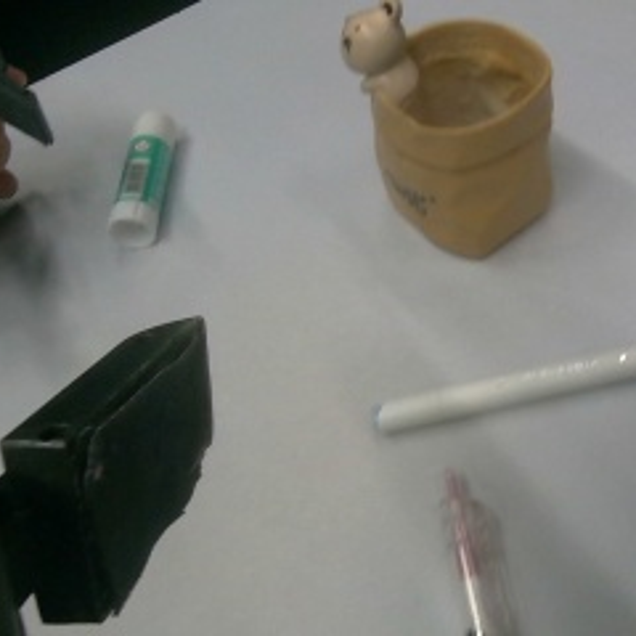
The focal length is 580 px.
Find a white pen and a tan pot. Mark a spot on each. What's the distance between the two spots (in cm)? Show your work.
White pen: at (629, 364), depth ~ 21.7 cm
Tan pot: at (465, 133), depth ~ 21.2 cm
Offset in the image plane ~ 10.6 cm
Depth offset = 21.7 - 21.2 = 0.5 cm
Straight-line distance = sqrt(offset in the image plane**2 + depth offset**2) = sqrt(10.6**2 + 0.5**2) = 10.6 cm
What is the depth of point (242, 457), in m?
0.241
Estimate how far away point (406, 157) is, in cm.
23.9
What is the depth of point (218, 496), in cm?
23.3
